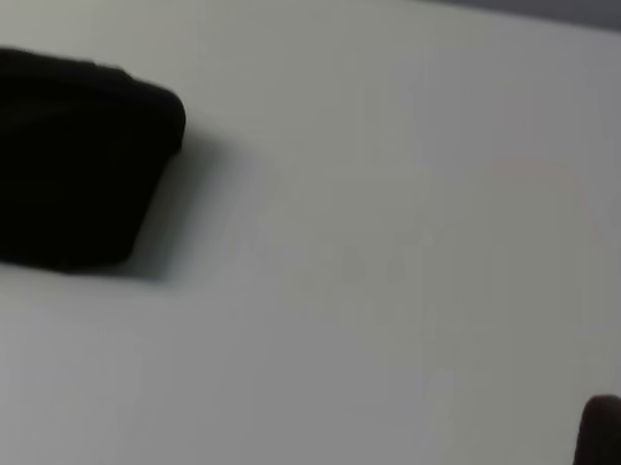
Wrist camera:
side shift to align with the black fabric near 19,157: left: 143 millimetres
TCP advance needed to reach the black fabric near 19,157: 340 millimetres
